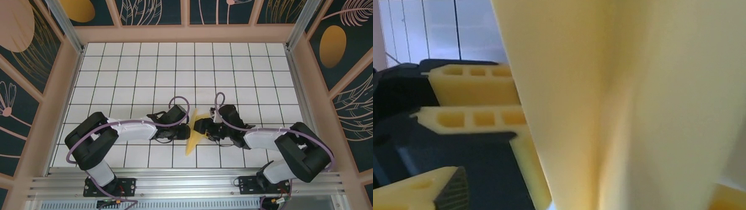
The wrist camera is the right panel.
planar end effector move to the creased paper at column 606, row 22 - 2.3 cm right; 2.9 cm up
